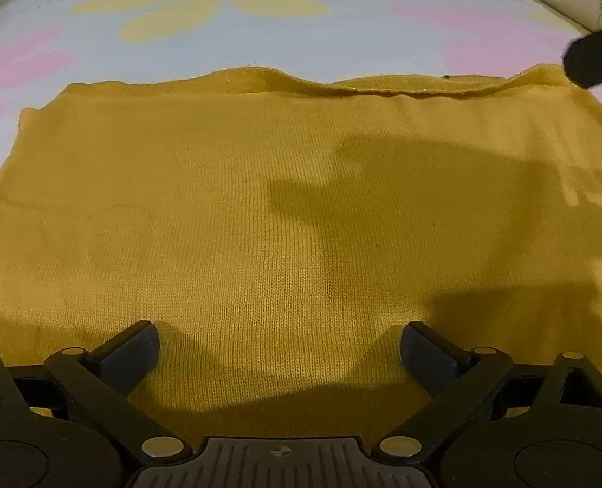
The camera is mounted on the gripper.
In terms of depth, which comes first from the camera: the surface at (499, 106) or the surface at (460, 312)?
the surface at (460, 312)
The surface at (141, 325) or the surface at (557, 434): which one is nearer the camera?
the surface at (557, 434)
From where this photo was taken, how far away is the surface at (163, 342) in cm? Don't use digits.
thirteen centimetres
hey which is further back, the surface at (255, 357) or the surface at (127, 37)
the surface at (127, 37)
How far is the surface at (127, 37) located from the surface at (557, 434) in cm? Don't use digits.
thirty-seven centimetres
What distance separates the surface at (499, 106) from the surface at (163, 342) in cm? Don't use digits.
twenty-three centimetres
